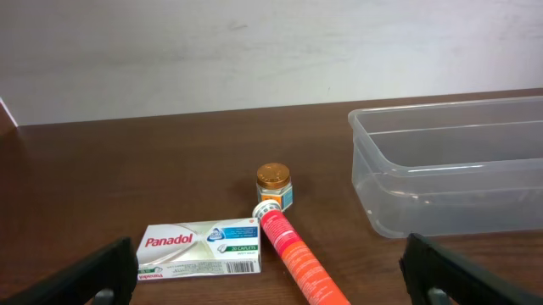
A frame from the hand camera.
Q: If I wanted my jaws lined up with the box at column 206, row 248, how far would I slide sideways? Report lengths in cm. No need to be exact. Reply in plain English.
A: The lateral shift required before the jaws line up with the box at column 206, row 248 is 6 centimetres to the left.
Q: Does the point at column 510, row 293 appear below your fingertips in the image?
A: Yes.
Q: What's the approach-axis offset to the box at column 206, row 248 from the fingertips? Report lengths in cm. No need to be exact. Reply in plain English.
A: Ignoring sideways offset, the box at column 206, row 248 is ahead of the fingertips along the approach axis by 13 centimetres.
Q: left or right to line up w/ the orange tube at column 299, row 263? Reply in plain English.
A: The side of the gripper that the orange tube at column 299, row 263 is on is the right.
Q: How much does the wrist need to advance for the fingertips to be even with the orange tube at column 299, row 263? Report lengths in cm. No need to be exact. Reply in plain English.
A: Ignoring sideways offset, the orange tube at column 299, row 263 is ahead of the fingertips along the approach axis by 11 centimetres.
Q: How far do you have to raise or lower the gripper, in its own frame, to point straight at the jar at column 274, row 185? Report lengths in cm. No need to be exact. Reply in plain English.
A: The gripper's vertical error to the jar at column 274, row 185, expressed in its own frame, is 10 centimetres down.
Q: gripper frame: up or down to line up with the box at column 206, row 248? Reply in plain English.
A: To aim directly at the box at column 206, row 248, the end effector must shift, in its own frame, down.
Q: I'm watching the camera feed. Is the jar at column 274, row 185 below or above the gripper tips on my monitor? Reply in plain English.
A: In the picture, the jar at column 274, row 185 is above the gripper tips.
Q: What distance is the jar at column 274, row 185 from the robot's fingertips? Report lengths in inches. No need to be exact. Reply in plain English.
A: From the end effector fingertips to the jar at column 274, row 185 it is 9 inches.
